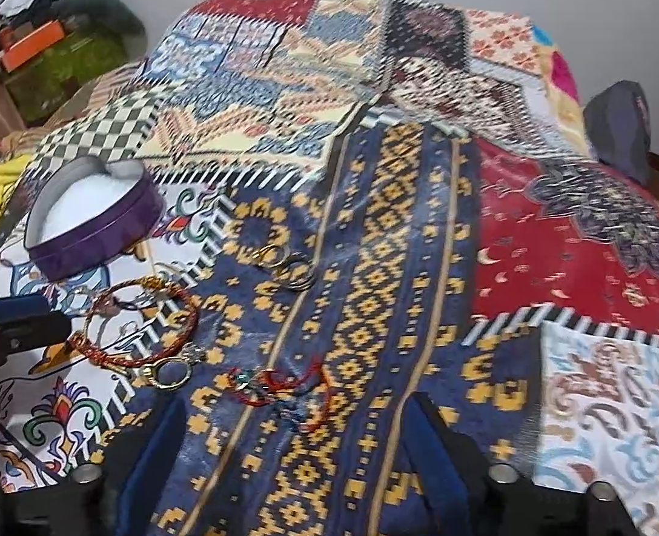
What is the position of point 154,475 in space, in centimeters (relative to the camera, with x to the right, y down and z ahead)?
(-4.2, 5.1, 7.4)

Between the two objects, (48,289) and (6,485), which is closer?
(6,485)

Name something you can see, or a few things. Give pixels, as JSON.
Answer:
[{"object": "dark bag", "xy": [618, 128]}, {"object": "red thread bracelet", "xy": [284, 383]}]

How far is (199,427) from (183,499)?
0.03m

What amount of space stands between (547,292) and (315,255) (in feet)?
0.40

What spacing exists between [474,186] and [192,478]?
212 millimetres

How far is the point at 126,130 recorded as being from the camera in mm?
285

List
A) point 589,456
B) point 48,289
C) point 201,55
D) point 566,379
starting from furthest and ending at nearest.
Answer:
point 201,55, point 48,289, point 566,379, point 589,456

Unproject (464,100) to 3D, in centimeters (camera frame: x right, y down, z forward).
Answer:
(18.8, -23.0, 45.5)

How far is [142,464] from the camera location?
7.0 centimetres

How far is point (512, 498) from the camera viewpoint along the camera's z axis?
61 mm

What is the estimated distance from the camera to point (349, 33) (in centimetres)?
53.6

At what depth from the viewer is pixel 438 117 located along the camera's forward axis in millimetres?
403

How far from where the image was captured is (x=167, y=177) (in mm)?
251

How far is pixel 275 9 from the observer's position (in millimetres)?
572

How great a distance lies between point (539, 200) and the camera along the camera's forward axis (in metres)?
0.19

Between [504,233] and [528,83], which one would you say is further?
[528,83]

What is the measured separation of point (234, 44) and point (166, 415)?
2.081ft
